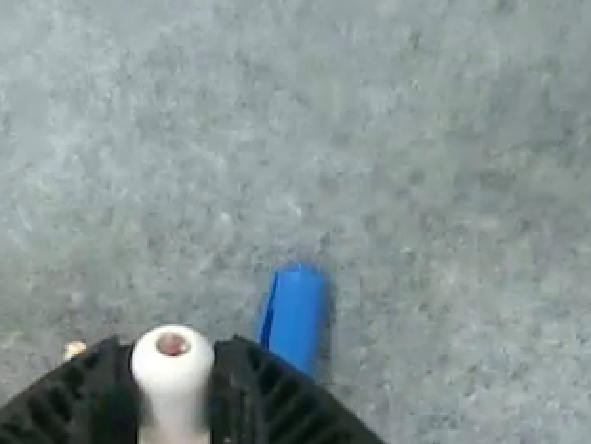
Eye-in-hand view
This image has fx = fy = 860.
(1) In the actual world, the spot at pixel (180, 353) is how far from the spot at pixel (305, 111)?
Solution: About 10.1 centimetres.
(2) How much is the distance from the spot at pixel (63, 389) to the spot at pixel (40, 153)?
Solution: They're about 11.8 centimetres apart.
(3) Can you estimate how far the spot at pixel (273, 84) is from the spot at pixel (532, 185)?
Solution: Somewhere around 6.9 centimetres.
